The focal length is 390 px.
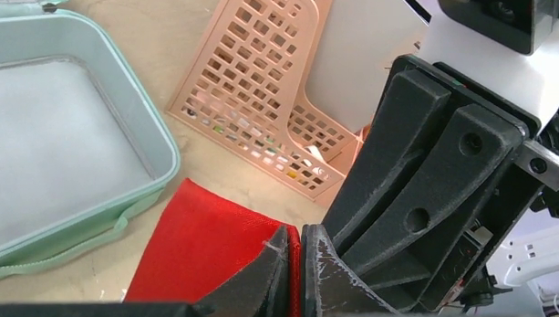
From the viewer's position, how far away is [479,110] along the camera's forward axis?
12.8 centimetres

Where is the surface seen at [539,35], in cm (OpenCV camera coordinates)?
(8.4, -4.0, 11.8)

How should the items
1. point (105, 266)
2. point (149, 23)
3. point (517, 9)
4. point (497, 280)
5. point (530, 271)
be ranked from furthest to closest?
point (149, 23) → point (497, 280) → point (530, 271) → point (105, 266) → point (517, 9)

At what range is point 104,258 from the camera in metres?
0.44

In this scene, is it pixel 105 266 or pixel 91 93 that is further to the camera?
pixel 91 93

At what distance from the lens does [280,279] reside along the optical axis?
0.308 ft

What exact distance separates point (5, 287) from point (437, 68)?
0.43 meters

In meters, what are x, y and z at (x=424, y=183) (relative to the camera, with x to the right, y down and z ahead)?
(0.053, 0.009, 0.137)

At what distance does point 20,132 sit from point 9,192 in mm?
68

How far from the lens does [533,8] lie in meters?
0.11

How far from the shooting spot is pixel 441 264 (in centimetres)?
15.9

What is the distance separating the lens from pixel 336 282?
89 mm

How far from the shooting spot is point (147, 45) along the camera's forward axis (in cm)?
59.5

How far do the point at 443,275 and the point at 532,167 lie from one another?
0.06 m

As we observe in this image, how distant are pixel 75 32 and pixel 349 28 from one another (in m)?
0.32

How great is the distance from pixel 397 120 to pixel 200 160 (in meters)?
0.43

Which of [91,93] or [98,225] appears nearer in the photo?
[98,225]

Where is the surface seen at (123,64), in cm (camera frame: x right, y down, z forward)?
(-17.4, -10.6, 46.5)

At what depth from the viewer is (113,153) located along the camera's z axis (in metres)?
0.49

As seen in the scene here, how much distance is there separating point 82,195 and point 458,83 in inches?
16.86

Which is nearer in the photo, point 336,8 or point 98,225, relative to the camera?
point 98,225

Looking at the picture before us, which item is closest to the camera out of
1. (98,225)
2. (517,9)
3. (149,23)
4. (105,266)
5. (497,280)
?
(517,9)

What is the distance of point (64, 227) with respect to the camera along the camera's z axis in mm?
364
